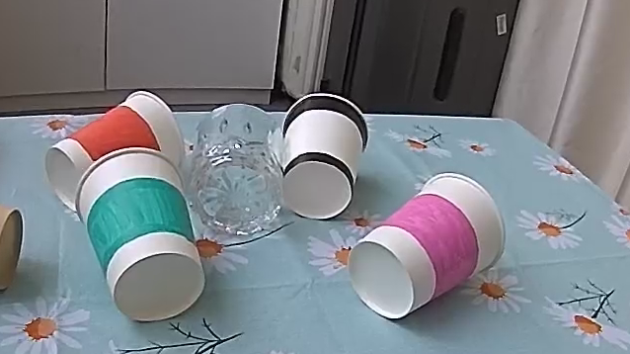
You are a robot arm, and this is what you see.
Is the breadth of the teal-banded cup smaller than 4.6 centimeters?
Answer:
no
